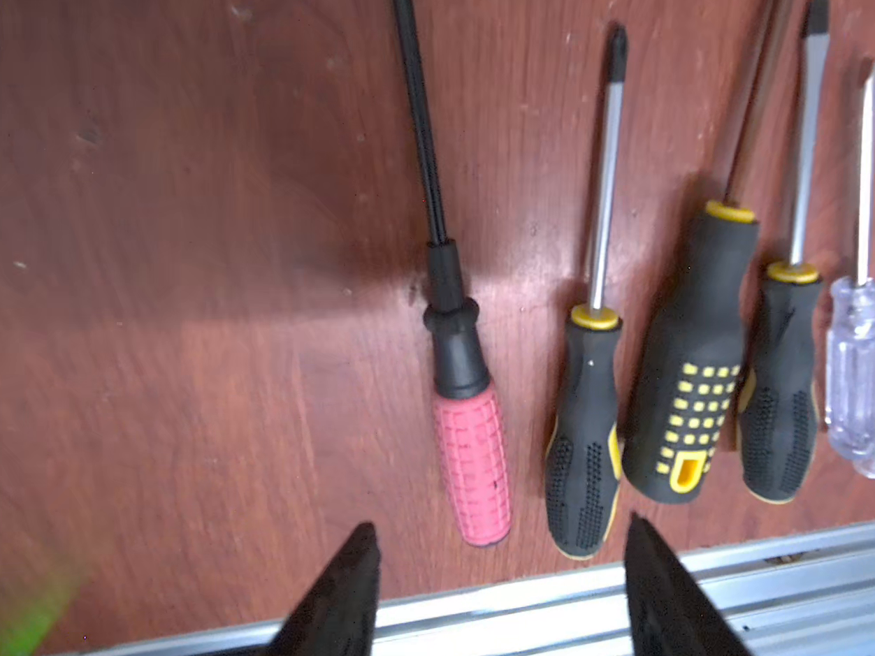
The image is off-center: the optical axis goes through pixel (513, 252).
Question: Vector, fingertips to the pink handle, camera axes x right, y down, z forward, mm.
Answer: [-12, -7, 44]

